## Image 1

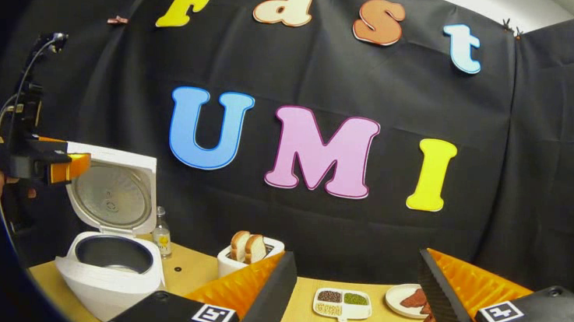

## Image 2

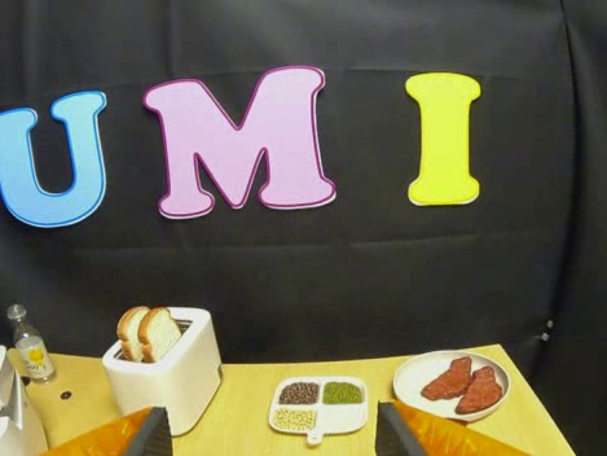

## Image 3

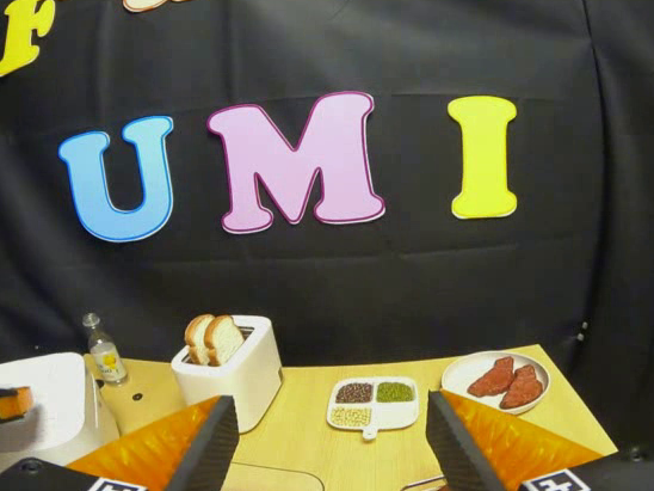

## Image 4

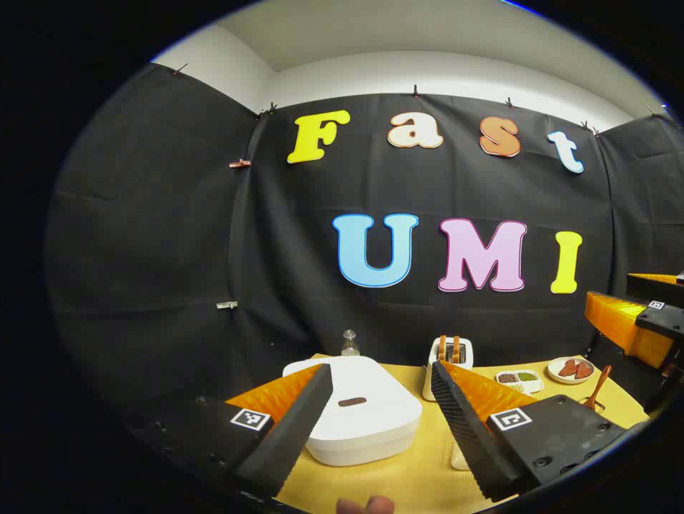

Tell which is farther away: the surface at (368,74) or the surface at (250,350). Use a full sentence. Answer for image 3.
Between the surface at (368,74) and the surface at (250,350), the object deeper in the scene is the surface at (368,74).
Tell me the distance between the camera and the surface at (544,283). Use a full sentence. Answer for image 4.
The surface at (544,283) is at a depth of 61cm.
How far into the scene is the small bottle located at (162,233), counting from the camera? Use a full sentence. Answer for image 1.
The small bottle located at (162,233) is at a depth of 69cm.
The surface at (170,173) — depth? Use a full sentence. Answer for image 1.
By my estimate, the surface at (170,173) is 87cm from the camera.
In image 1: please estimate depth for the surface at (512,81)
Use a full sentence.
Relative to the camera, the surface at (512,81) sits at a depth of 74cm.
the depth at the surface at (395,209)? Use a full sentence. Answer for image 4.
From the lens, the surface at (395,209) is about 84cm away.
